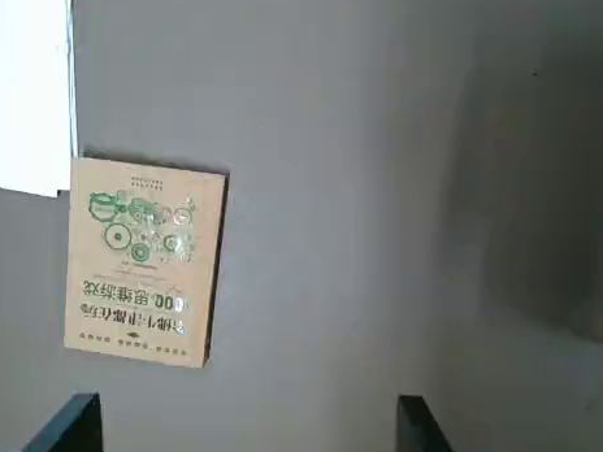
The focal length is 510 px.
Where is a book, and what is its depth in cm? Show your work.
Location: (144, 222)
Edges: (130, 358), (149, 167)
Size in the image = √((149 − 130)² + (358 − 167)²) = 192 px
True size ≈ 22.9 cm
Depth = focal length × true size ÷ size in the image = 510 × 22.9 ÷ 192 = 60.8 cm
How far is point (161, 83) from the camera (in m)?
0.55
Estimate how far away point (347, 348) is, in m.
0.60
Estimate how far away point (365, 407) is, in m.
0.61
